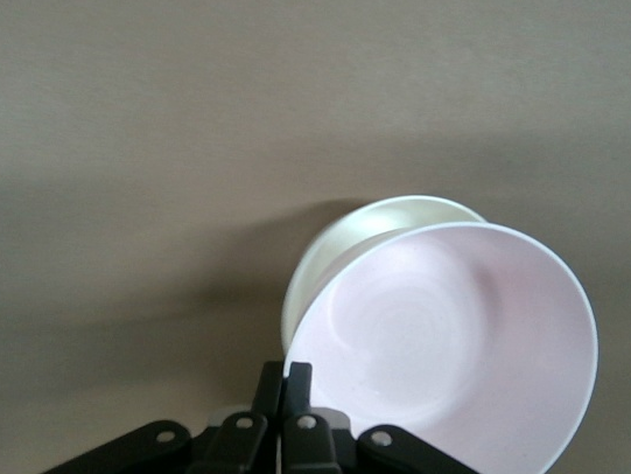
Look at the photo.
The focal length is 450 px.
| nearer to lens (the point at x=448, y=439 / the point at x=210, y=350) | point at x=448, y=439 |
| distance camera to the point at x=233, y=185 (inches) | 9.0 |
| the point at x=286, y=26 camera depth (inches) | 8.6 |
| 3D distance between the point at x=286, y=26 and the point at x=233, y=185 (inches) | 3.2 |
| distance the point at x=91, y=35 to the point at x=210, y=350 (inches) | 6.5 |
